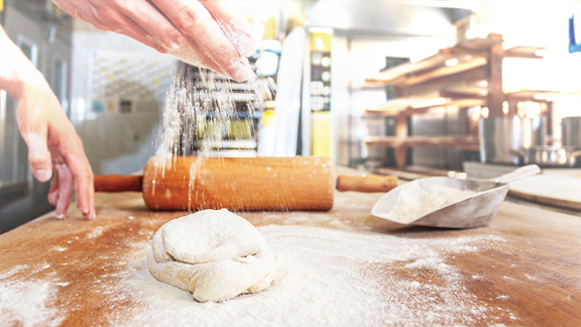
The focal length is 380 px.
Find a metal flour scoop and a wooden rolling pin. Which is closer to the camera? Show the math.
Metal flour scoop: at (456, 209), depth: about 48.7 cm
Wooden rolling pin: at (240, 184), depth: about 58.6 cm
Depths: 48.7 < 58.6
Answer: metal flour scoop
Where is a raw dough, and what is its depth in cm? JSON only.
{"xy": [211, 255], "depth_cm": 36.9}
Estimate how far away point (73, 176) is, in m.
0.552
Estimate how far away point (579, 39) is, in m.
0.706
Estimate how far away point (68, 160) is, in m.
0.537
